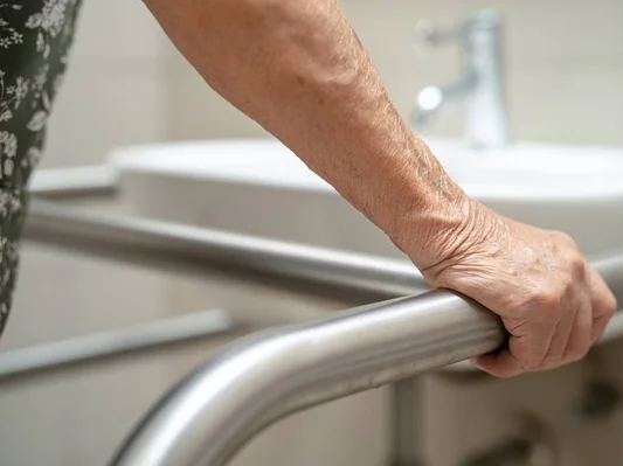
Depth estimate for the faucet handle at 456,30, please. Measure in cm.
140.1 centimeters.

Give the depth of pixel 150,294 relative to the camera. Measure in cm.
185.5 centimeters.

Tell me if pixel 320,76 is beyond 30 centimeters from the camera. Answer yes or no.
Yes.

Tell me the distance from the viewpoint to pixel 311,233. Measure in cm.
116.2 centimeters.

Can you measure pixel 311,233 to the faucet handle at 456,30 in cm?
35.5 centimeters.

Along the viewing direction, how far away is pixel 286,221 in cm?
117.7 centimeters.

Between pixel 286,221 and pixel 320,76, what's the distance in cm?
43.1 centimeters.

